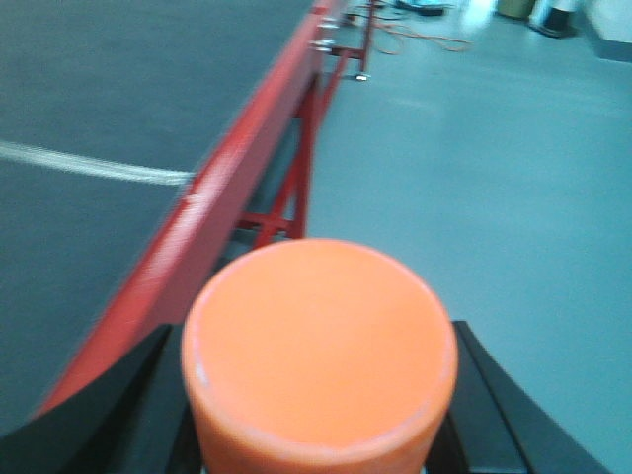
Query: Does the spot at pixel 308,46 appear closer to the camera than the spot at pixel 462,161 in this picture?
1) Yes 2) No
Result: 1
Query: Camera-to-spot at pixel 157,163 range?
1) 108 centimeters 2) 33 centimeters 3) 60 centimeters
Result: 3
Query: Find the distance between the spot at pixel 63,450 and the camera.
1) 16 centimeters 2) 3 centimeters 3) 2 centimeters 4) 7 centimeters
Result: 4
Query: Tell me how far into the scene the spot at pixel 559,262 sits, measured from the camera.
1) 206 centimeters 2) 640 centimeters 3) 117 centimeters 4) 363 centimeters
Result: 1
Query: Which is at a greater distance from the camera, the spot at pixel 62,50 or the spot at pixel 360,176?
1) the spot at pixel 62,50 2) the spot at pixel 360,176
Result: 2
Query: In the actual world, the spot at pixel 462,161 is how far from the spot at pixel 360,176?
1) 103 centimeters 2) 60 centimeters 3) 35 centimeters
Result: 2
